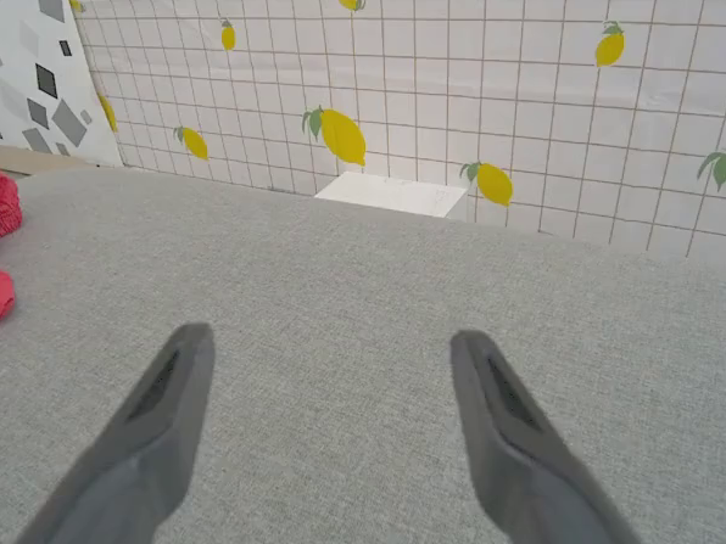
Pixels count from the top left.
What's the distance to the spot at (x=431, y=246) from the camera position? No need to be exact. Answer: 15 inches or so.
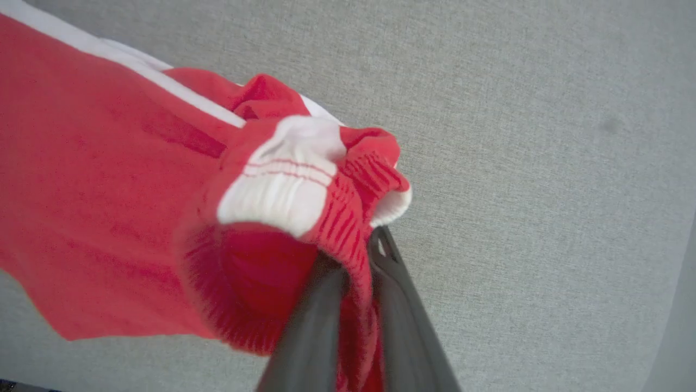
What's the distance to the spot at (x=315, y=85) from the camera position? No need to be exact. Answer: 6 inches or so.
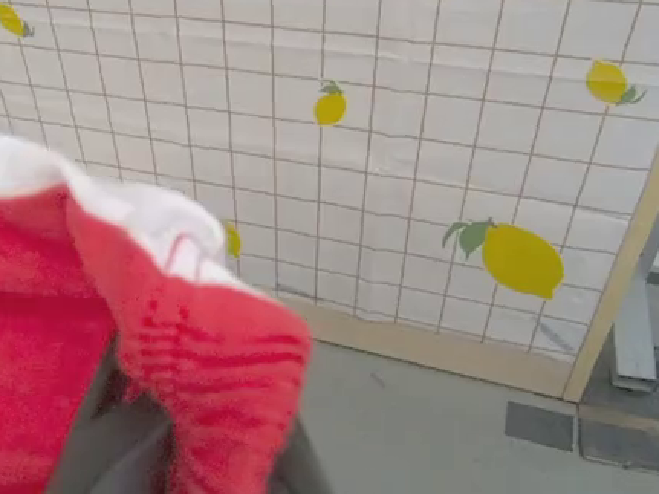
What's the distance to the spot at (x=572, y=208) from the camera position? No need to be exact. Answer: 30 inches or so.
